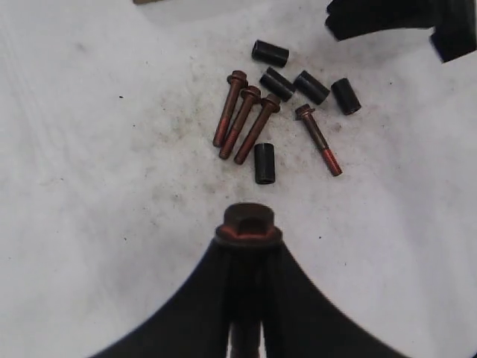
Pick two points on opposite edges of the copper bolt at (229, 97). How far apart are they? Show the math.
True span ≈ 6.5 cm
Edges: (214, 134), (241, 71)
Span in pixels = sqrt((241 - 214)^2 + (134 - 71)^2) = 69 px
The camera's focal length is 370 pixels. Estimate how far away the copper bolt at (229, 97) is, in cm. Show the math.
Depth = focal length * true span / span in pixels = 370 * 6.5 / 69 = 34.9 cm
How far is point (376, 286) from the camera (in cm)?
32.9
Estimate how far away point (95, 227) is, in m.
0.278
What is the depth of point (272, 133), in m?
0.348
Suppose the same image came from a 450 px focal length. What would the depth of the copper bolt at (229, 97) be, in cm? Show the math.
Depth = focal length * true span / span in pixels = 450 * 6.5 / 69 = 42.4 cm
